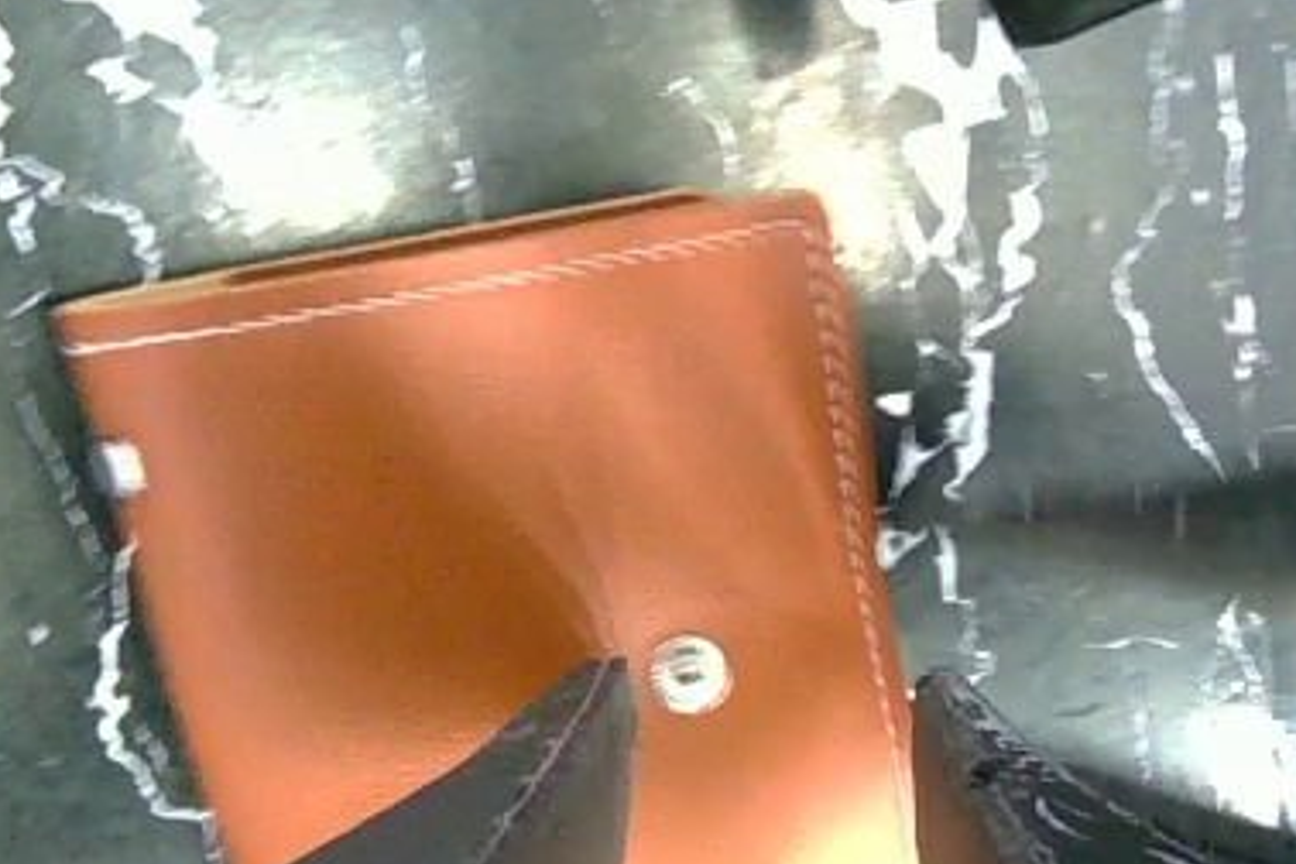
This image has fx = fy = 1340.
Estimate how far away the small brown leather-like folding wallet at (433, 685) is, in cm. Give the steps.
Real span ≈ 7.9 cm
Endpoints: (181, 729), (887, 606)
Span in pixels = √((887 - 181)² + (729 - 606)²) = 717 px
Distance = focal length × real span / span in pixels = 1340 × 7.9 / 717 = 14.8 cm
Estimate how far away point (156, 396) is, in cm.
12.7
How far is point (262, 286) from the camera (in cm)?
12.7
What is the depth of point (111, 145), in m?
0.13
